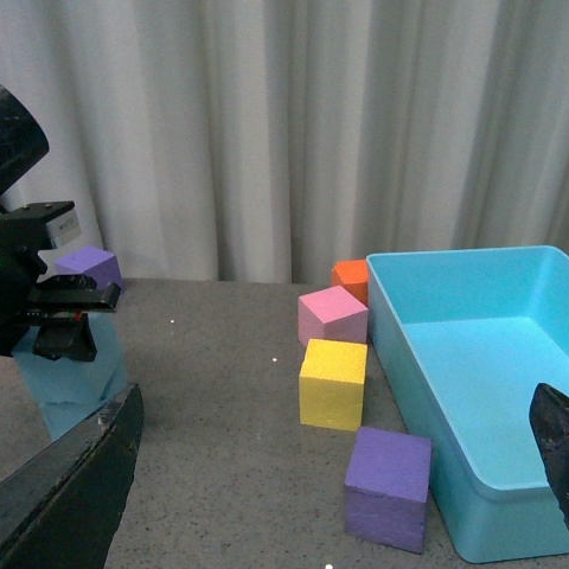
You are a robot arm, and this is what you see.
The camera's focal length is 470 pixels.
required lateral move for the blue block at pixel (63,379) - Left.
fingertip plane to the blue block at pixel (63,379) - 8.7 inches.
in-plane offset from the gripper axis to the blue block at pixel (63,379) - Left 7.7 inches and down 7.4 inches.
